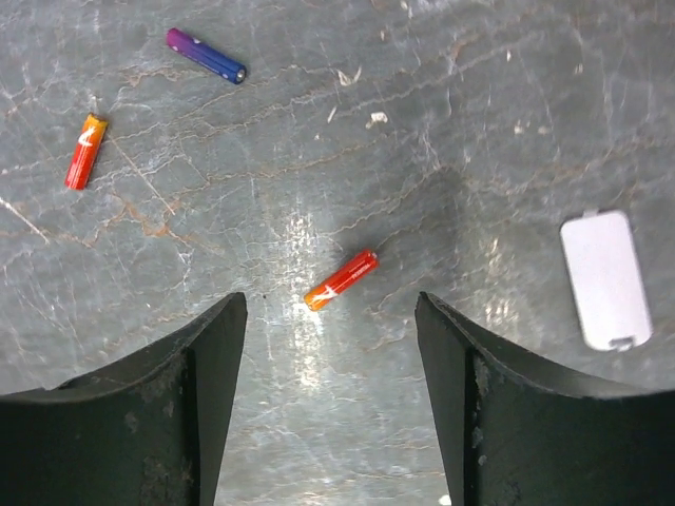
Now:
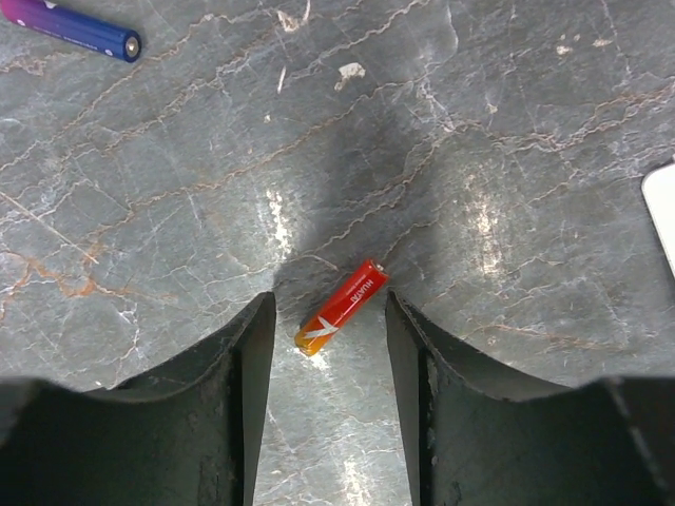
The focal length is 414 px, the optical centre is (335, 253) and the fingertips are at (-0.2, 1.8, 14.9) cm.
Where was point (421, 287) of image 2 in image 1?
[399, 275]
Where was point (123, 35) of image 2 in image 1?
[237, 67]
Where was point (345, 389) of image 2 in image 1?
[329, 343]
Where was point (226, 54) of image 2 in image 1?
[299, 91]
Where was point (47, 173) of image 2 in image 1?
[158, 145]
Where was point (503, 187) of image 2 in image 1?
[467, 213]
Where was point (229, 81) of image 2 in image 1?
[297, 109]
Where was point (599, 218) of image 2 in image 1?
[529, 248]
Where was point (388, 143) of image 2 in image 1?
[394, 169]
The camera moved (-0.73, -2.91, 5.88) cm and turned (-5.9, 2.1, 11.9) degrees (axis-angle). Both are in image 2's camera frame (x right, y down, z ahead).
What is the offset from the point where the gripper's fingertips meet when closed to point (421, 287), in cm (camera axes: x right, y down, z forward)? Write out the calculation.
Same point in image 1: (399, 275)
Lens distortion: small
Corrected for the turn = (399, 275) rotated by (5.9, -2.1, -11.9) degrees = (382, 221)
Disparity in y = 221 - 287 = -66 px
Pixels from centre = 221 - 253 = -32 px
Depth = (focal length * move down - pixels from centre * move ahead) / disparity = (414 * (-2.91) - (-32) * 5.88) / (-66) = (-1204.74 - (-188.16)) / (-66) = -1016.58 / (-66) = 15.4 cm
Right of the camera = (x - centre x) * depth / focal length = (421 - 335) * 15.4 / 414 = 3.2 cm
Down from the camera = (y - centre y) * depth / focal length = (287 - 253) * 15.4 / 414 = 1.3 cm
From the fingertips = (right, down, depth) - fingertips = (3.2, 1.3, 15.4) - (-0.2, 1.8, 14.9) = (3.4, -0.5, 0.5) cm
Between the fingers? maybe
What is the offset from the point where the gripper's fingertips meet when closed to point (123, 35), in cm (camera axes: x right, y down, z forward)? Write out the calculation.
Same point in image 1: (237, 67)
Lens distortion: small
Corrected for the turn = (237, 67) rotated by (5.9, -2.1, -11.9) degrees = (172, 39)
Disparity in x = 172 - 123 = 49 px
Pixels from centre = 172 - 335 = -163 px
Depth = (focal length * move right - pixels from centre * move ahead) / disparity = (414 * (-0.73) - (-163) * 5.88) / 49 = (-302.22 - (-958.44)) / 49 = 656.22 / 49 = 13.4 cm
Right of the camera: about -7.0 cm
Down from the camera: about -7.2 cm
From the fingertips = (right, down, depth) - fingertips = (-7.0, -7.2, 13.4) - (-0.2, 1.8, 14.9) = (-6.8, -9.0, -1.5) cm
Between the fingers? no
